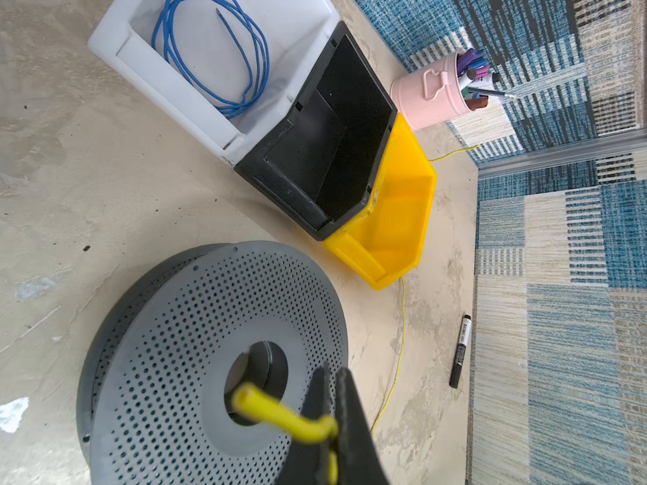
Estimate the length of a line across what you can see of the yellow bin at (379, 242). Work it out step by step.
Real size ≈ 18.5 cm
Edge pixels: (358, 273), (426, 158)
Size in the image = √((426 - 358)² + (273 - 158)²) = 134 px
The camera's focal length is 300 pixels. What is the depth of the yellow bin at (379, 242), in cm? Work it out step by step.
Depth = focal length · real size / size in the image = 300 · 18.5 / 134 = 41.4 cm
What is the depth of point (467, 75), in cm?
42.9
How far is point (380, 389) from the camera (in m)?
0.432
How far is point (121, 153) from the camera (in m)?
0.228
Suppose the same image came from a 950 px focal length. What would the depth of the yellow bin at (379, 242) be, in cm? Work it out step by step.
Depth = focal length · real size / size in the image = 950 · 18.5 / 134 = 131.2 cm
